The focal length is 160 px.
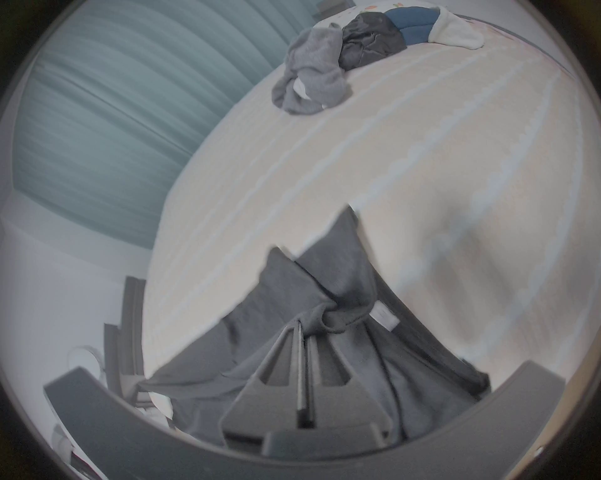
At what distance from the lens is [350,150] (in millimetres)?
172

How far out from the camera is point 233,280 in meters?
0.218

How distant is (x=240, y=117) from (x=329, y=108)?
0.504m

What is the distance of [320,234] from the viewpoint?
16.1cm

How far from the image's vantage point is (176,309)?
328 millimetres

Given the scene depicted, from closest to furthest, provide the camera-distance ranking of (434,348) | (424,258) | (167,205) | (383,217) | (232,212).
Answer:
(434,348) < (424,258) < (383,217) < (232,212) < (167,205)

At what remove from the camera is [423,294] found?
98 mm

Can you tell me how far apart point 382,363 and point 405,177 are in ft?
0.508

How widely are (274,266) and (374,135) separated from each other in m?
0.189

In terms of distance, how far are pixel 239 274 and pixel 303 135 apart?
0.772 feet

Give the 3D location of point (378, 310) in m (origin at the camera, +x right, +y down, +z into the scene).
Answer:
(0.059, 0.053, 0.110)

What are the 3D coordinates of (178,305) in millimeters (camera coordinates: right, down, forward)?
(-298, 157, 323)

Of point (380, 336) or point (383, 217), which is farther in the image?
point (383, 217)

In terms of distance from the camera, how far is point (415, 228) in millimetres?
114

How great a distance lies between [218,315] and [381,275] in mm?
230

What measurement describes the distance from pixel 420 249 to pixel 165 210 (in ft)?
4.411

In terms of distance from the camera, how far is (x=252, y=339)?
6.17 inches

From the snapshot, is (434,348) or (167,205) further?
(167,205)

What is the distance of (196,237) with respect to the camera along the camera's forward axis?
0.352 meters

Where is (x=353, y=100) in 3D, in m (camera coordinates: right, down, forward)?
(0.084, -0.221, 0.198)

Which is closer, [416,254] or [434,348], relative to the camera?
[434,348]

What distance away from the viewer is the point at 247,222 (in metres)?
0.241

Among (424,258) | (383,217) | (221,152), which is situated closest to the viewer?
(424,258)
